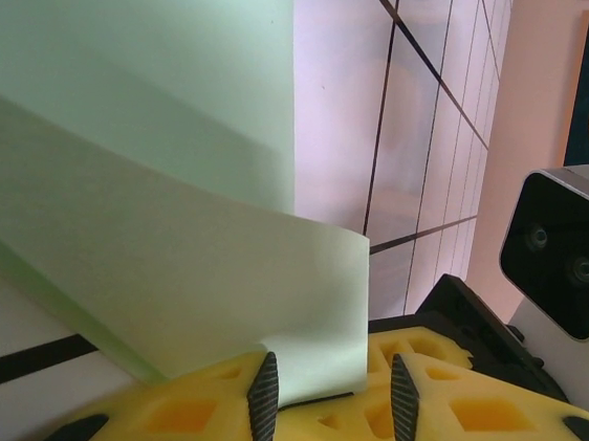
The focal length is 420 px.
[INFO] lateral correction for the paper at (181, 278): left
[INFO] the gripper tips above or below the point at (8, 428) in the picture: above
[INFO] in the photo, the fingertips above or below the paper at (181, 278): below
